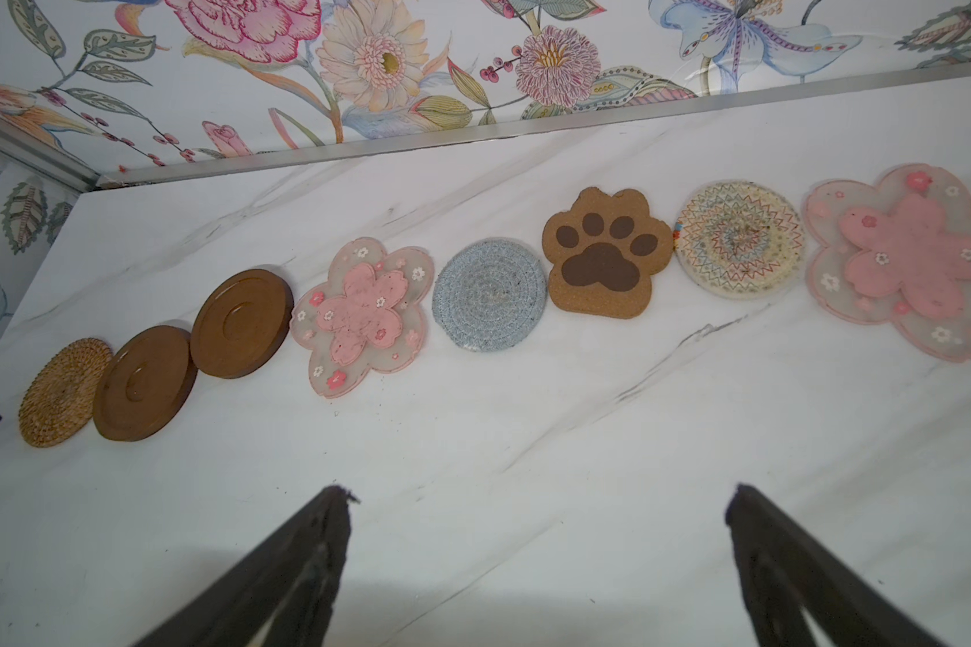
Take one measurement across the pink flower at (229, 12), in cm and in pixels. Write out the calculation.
Physical span ≈ 14.6 cm
Edges: (175, 12), (319, 12)
Span in the image = 319 - 175 = 144 px
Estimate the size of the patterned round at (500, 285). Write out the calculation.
Physical span ≈ 10.4 cm
Edges: (449, 337), (532, 254)
Span in the image = √((532 - 449)² + (337 - 254)²) = 117 px
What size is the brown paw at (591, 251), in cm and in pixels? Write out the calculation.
Physical span ≈ 11.4 cm
Edges: (543, 248), (670, 256)
Span in the image = √((670 - 543)² + (256 - 248)²) = 127 px
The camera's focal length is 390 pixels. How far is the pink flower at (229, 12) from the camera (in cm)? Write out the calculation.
Distance from the camera = focal length · physical span / span in the image = 390 · 14.6 / 144 = 39.5 cm
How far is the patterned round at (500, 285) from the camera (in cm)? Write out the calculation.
Distance from the camera = focal length · physical span / span in the image = 390 · 10.4 / 117 = 34.7 cm
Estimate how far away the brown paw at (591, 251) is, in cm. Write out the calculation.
Distance from the camera = focal length · physical span / span in the image = 390 · 11.4 / 127 = 35.0 cm
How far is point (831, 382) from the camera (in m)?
0.280
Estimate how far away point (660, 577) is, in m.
0.258
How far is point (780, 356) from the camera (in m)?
0.293
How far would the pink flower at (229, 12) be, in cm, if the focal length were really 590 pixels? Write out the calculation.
Distance from the camera = focal length · physical span / span in the image = 590 · 14.6 / 144 = 59.8 cm
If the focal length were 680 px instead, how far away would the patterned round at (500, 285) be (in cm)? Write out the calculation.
Distance from the camera = focal length · physical span / span in the image = 680 · 10.4 / 117 = 60.4 cm
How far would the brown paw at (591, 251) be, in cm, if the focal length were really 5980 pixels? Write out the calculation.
Distance from the camera = focal length · physical span / span in the image = 5980 · 11.4 / 127 = 536.8 cm
